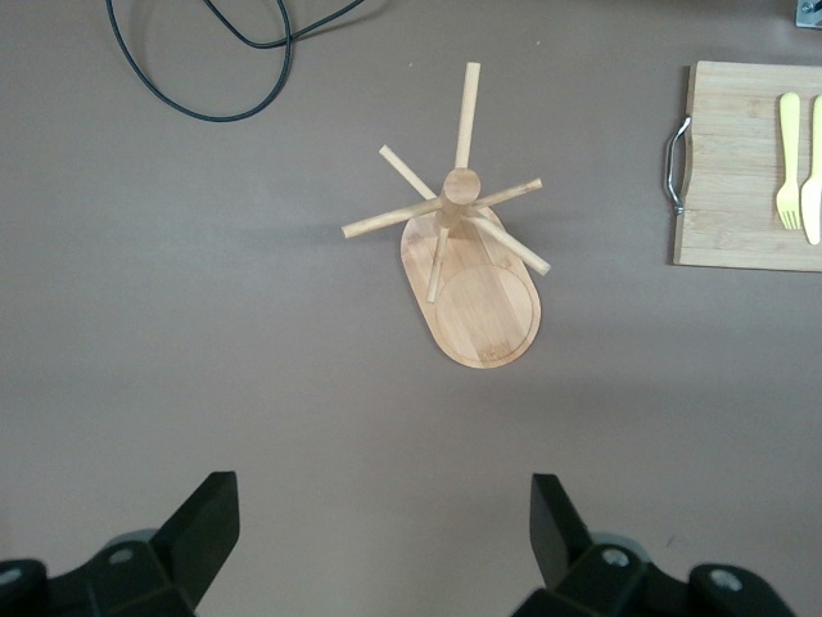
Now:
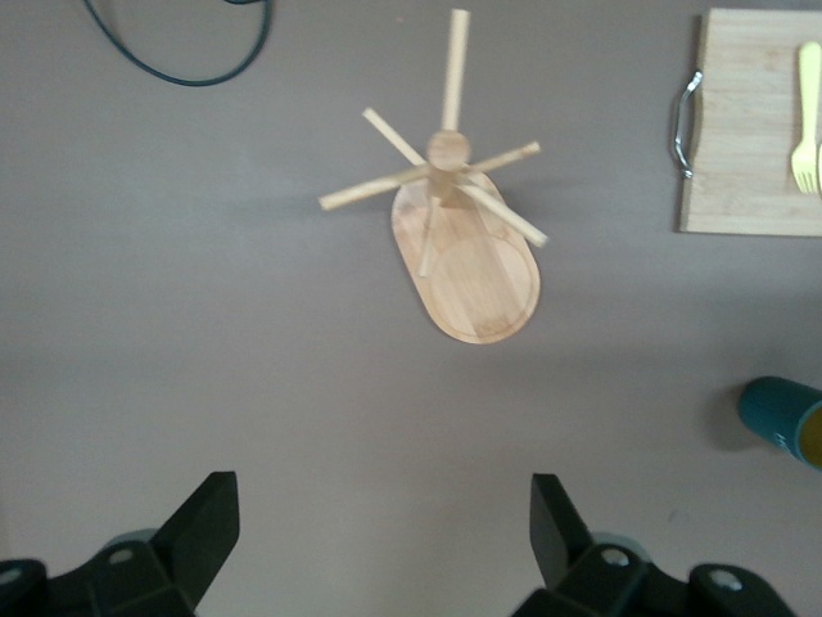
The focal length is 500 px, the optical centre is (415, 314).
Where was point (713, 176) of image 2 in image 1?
[703, 213]
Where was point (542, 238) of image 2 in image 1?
[547, 267]
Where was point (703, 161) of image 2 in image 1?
[693, 198]
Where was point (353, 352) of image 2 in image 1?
[361, 375]
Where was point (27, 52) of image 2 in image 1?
[64, 89]
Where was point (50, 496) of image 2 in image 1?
[58, 514]
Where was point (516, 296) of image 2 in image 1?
[518, 323]
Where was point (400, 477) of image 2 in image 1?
[403, 499]
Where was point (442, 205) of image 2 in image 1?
[449, 235]
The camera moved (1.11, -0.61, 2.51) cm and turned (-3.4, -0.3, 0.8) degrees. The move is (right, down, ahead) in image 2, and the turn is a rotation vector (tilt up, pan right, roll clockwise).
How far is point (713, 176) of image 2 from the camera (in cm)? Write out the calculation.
In image 1: (703, 213)
Lens distortion: small
With the camera's turn undone = (703, 213) rotated by (3.4, 0.3, -0.8) degrees = (709, 177)
Disparity in x = 709 − 713 = -4 px, too small to triangulate
Depth by eye ≈ 55.9 cm
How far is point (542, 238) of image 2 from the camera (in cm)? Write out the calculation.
In image 1: (547, 267)
Lens distortion: small
With the camera's turn undone = (547, 267) rotated by (3.4, 0.3, -0.8) degrees = (550, 235)
Disparity in x = 550 − 542 = 8 px, too small to triangulate
Depth by eye ≈ 31.6 cm
